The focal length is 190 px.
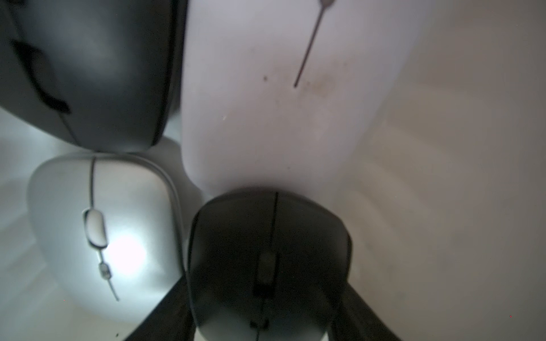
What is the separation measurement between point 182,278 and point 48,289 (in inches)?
2.70

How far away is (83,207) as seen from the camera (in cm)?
6.6

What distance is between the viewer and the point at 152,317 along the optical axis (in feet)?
0.21

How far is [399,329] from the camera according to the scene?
75mm

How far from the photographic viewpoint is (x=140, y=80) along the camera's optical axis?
0.05 metres

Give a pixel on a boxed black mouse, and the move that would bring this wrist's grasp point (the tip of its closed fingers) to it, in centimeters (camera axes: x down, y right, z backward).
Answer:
[88, 74], offset (-7.3, -4.5, 4.6)

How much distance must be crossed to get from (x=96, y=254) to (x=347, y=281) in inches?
3.60

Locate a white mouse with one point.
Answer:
(266, 103)

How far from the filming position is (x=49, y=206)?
0.07 m

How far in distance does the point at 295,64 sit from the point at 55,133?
0.240 ft

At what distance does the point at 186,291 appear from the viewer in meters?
0.07

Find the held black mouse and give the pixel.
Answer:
(269, 233)

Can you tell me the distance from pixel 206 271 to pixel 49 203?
6.1cm

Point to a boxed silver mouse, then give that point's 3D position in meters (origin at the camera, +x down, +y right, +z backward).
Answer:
(97,224), at (0.019, -0.058, -0.068)

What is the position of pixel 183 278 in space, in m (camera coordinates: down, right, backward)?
(0.044, -0.034, -0.082)

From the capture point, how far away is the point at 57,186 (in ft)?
0.21

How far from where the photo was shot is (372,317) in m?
0.06

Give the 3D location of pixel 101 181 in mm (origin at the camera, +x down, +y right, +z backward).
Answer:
(4, -53, -64)
